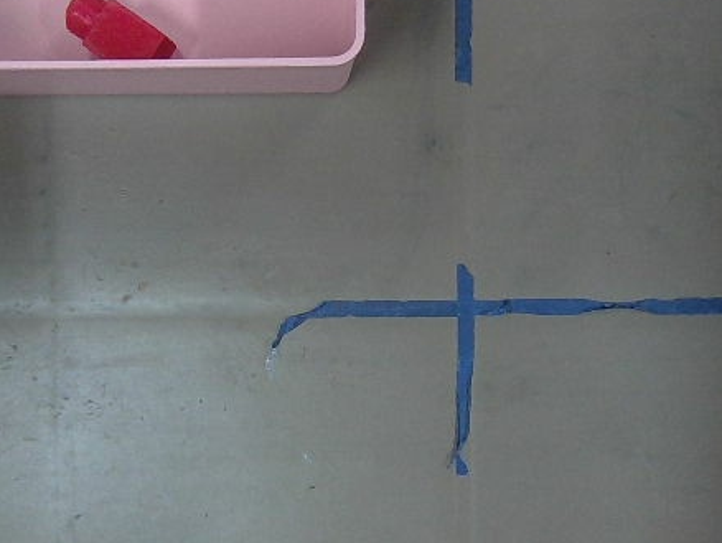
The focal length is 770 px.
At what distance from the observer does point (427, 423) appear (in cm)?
46.8

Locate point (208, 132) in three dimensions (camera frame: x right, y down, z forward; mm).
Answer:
(-92, -84, 466)

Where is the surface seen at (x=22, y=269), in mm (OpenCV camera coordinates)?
(-208, -1, 468)

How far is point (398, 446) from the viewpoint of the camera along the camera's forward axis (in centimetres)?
46.8

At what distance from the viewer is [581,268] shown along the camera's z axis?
1.528ft

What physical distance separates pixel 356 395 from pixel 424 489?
7.1 cm

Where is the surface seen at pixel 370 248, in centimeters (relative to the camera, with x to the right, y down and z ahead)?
(0.5, -1.4, 46.6)

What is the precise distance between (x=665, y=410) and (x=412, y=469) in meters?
0.16

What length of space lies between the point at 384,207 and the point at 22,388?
250mm

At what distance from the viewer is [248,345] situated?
0.47 metres

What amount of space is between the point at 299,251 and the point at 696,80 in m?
0.26

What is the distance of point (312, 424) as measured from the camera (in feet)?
1.53

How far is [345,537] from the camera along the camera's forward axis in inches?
18.46

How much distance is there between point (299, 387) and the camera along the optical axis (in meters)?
0.47

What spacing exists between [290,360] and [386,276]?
0.256 ft

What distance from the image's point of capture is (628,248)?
46.5 cm

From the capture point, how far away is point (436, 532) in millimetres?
468

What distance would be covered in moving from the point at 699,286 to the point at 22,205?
1.359ft
